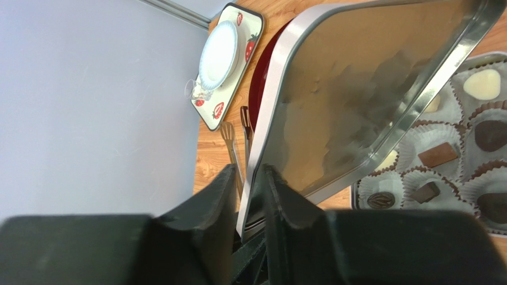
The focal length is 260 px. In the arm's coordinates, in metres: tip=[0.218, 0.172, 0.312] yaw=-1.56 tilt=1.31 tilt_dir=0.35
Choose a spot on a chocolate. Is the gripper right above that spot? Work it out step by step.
Chocolate: at (490, 129)
Where the gripper would land: (422, 190)
Gap right in the image ~ 0.073 m
Gap up in the image ~ 0.060 m
Image right, in the arm's axes = (cos(yaw), sin(yaw)) = (cos(-1.56), sin(-1.56)) = (0.011, -1.000)
Image up, in the arm's axes = (-sin(yaw), cos(yaw)) = (1.000, 0.011)
Move = gap right * image right + gap up * image up = 0.073 * (0.011, -1.000) + 0.060 * (1.000, 0.011) = (0.061, -0.072) m
Goal = tip + move = (0.218, 0.172) + (0.061, -0.072) = (0.279, 0.100) m
Distance to move = sqrt(0.061**2 + (-0.072)**2) = 0.094 m
Lined up (within 0.02 m)? 0.094 >= 0.02, so no
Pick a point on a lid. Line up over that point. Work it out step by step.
Lid: at (366, 58)
Where the gripper would land: (422, 190)
Gap right in the image ~ 0.060 m (measured in the arm's xy plane; from this camera angle, the point appears left of the landing spot)
Gap up in the image ~ 0.059 m
Image right, in the arm's axes = (cos(yaw), sin(yaw)) = (cos(-1.56), sin(-1.56)) = (0.011, -1.000)
Image up, in the arm's axes = (-sin(yaw), cos(yaw)) = (1.000, 0.011)
Move = gap right * image right + gap up * image up = 0.060 * (0.011, -1.000) + 0.059 * (1.000, 0.011) = (0.060, -0.059) m
Goal = tip + move = (0.218, 0.172) + (0.060, -0.059) = (0.278, 0.113) m
Distance to move = sqrt(0.060**2 + (-0.059)**2) = 0.084 m
Lined up before moving (within 0.02 m)? 0.084 >= 0.02, so no
